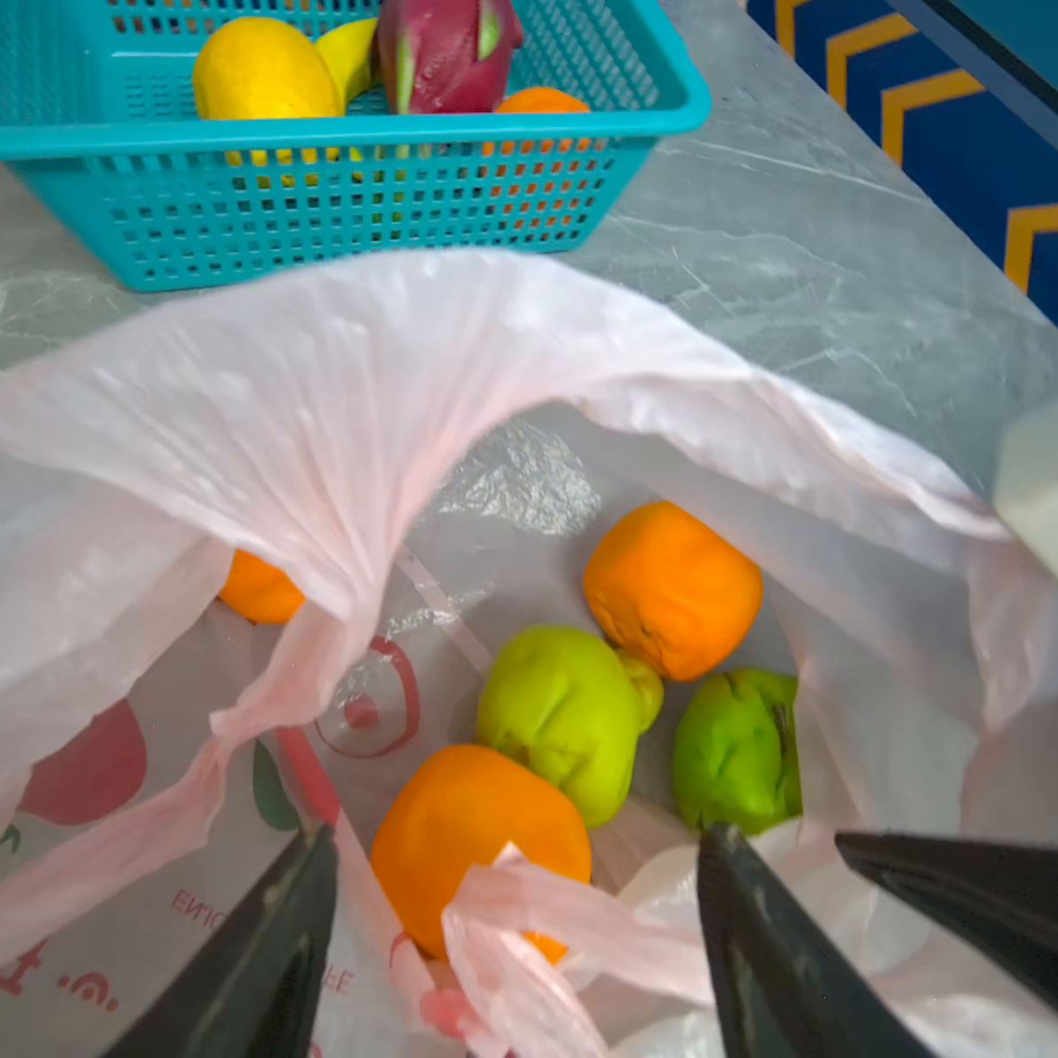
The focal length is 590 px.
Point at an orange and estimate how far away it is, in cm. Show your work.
Location: (671, 582)
Edges: (603, 539), (737, 646)
Size in the image = sqrt((737 - 603)**2 + (646 - 539)**2) = 171 px
True size ~ 7.0 cm
Distance from the camera = focal length * true size / size in the image = 590 * 7.0 / 171 = 24.2 cm
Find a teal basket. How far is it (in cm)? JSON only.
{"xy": [54, 85], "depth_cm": 31.5}
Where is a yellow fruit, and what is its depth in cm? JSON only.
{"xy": [347, 46], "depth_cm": 38.4}
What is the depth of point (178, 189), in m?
0.26
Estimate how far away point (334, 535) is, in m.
0.09
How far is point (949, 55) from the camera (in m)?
0.54
